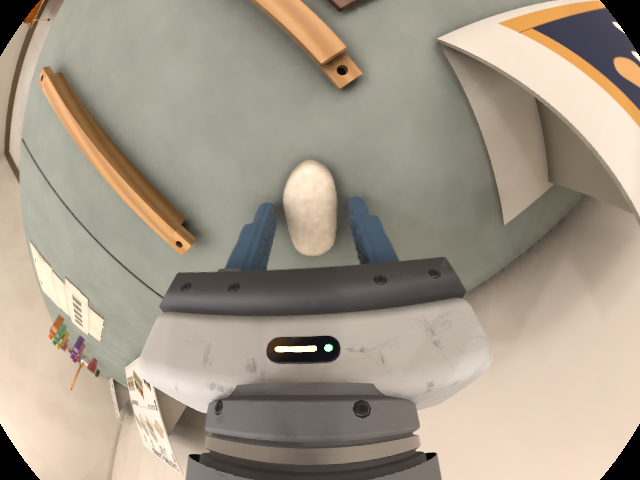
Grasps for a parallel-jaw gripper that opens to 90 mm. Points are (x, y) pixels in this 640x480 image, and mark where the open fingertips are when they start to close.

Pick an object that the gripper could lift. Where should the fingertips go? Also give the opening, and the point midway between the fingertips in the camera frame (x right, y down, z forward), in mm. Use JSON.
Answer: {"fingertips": [[272, 214], [349, 205]], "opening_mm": 60, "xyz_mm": [-7, -23, 168]}

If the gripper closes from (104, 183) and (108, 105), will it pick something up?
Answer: Yes

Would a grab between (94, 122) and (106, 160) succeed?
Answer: No

